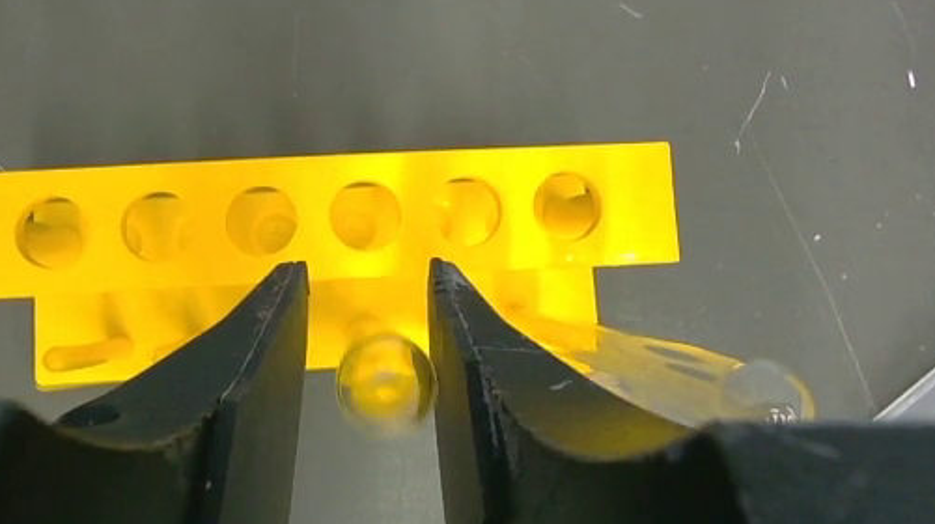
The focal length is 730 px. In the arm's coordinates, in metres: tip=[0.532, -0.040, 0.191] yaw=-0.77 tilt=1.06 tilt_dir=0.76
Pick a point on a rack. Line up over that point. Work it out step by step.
Rack: at (314, 220)
Where the gripper would land: (346, 302)
Error right in the picture ≈ -0.012 m
Error up in the picture ≈ 0.023 m
Picture right, in the arm's axes = (cos(yaw), sin(yaw)) = (cos(-0.77), sin(-0.77)) = (0.718, -0.696)
Picture up, in the arm's axes = (-sin(yaw), cos(yaw)) = (0.696, 0.718)
Move = error right * picture right + error up * picture up = -0.012 * (0.718, -0.696) + 0.023 * (0.696, 0.718) = (0.007, 0.025) m
Goal = tip + move = (0.532, -0.040) + (0.007, 0.025) = (0.539, -0.015) m
Distance to move = sqrt(0.007^2 + 0.025^2) = 0.026 m
Already lined up (within 0.02 m)? 0.026 >= 0.02, so no
